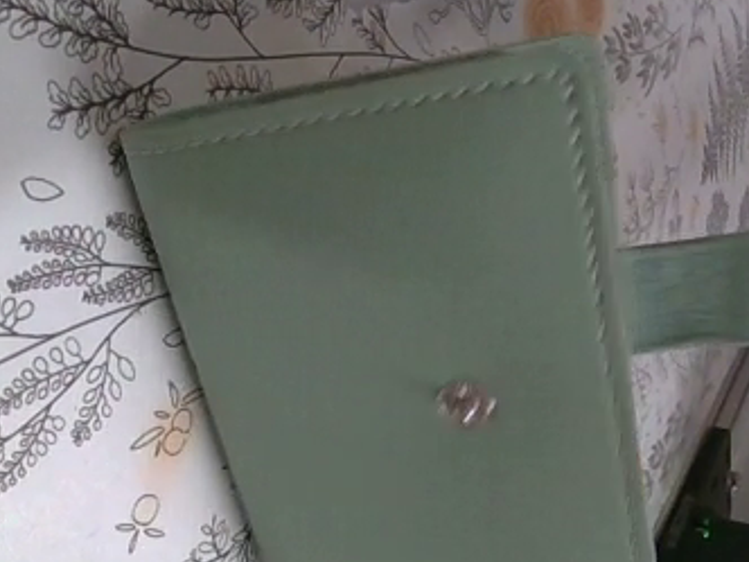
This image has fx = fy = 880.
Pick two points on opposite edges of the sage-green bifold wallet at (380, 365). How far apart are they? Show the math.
True span ~ 7.4 cm
Opposite edges: (201, 385), (623, 338)
Span in pixels = sqrt((623 - 201)**2 + (385 - 338)**2) = 425 px
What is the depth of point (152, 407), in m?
0.153
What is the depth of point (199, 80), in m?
0.156
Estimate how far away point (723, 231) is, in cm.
52.7
